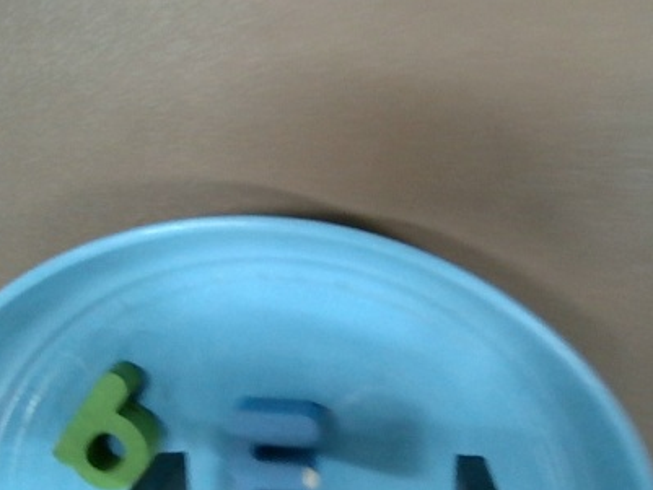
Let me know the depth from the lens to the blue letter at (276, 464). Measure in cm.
The blue letter at (276, 464) sits about 16.6 centimeters away.
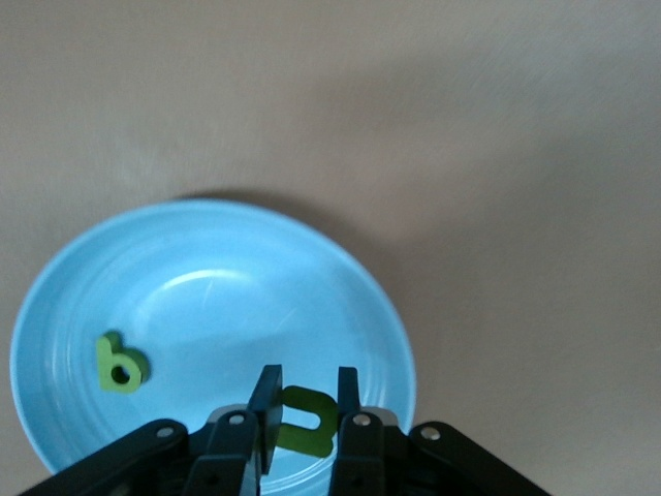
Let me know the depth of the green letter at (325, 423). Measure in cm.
The green letter at (325, 423) sits about 16.2 centimeters away.
